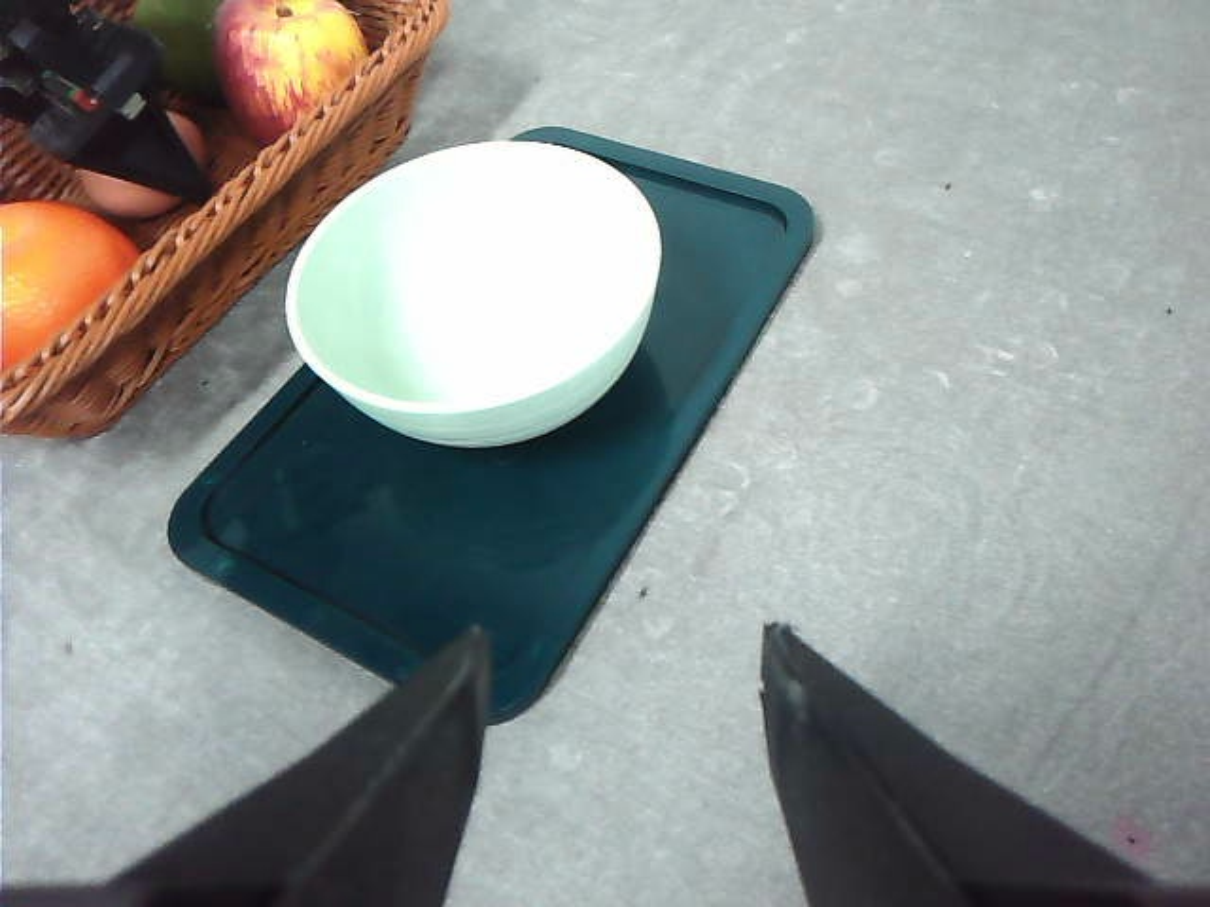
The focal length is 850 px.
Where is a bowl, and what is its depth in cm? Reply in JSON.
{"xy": [467, 297], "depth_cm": 35.3}
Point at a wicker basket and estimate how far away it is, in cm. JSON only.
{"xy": [208, 254], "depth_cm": 35.3}
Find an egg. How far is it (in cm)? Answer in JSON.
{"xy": [116, 197], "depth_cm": 39.2}
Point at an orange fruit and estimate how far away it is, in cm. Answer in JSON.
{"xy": [65, 256], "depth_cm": 32.7}
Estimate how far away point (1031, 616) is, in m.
0.278
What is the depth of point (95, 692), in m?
0.295
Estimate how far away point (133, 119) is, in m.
0.348
